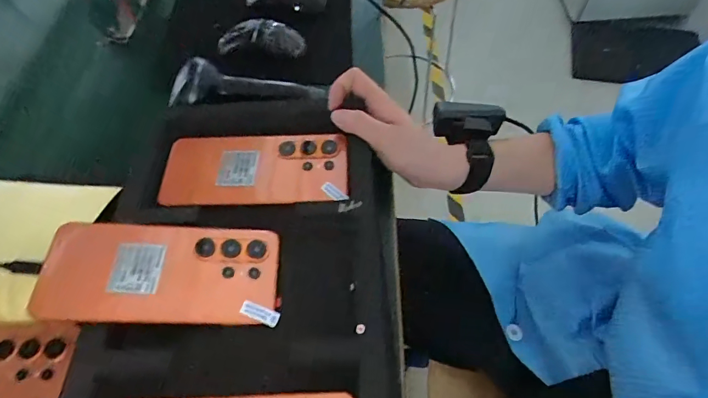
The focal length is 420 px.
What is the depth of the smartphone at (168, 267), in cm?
32.6
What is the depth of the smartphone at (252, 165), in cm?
40.2
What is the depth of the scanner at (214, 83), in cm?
44.0
